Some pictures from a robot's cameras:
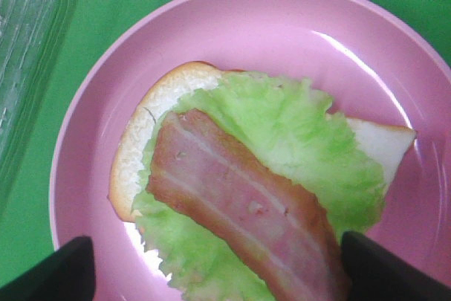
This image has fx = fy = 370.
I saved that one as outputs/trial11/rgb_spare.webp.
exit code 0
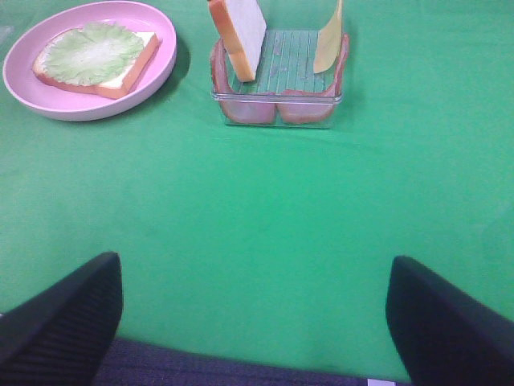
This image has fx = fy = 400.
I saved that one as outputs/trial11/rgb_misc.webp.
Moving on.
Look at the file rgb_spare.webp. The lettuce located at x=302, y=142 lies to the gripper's right.
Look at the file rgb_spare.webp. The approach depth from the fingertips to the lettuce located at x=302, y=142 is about 2.8 inches.
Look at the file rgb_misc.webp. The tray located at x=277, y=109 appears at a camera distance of 16.6 inches.
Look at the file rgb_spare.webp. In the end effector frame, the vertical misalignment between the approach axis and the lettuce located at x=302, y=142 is 0.7 inches up.
